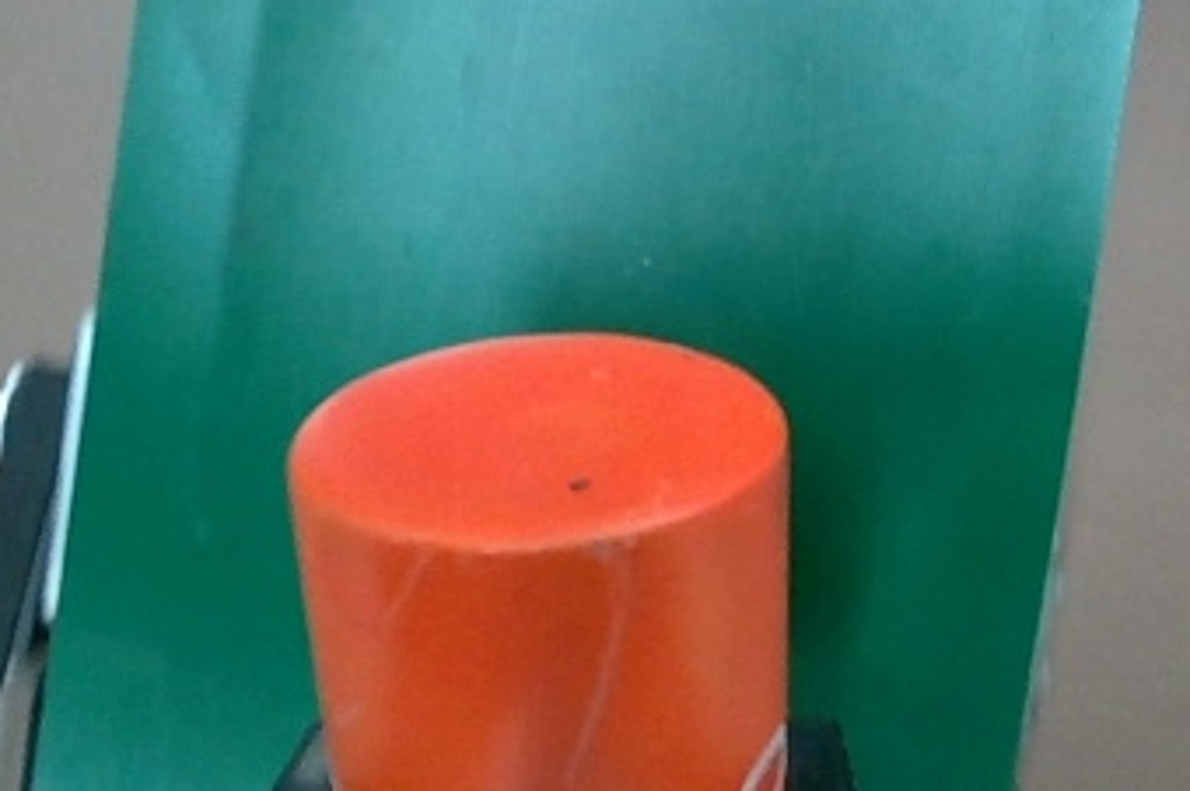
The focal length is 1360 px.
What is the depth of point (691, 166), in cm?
19.9
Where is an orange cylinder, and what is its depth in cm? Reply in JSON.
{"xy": [537, 519], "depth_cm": 10.7}
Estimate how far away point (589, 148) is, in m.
0.200
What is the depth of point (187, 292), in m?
0.203
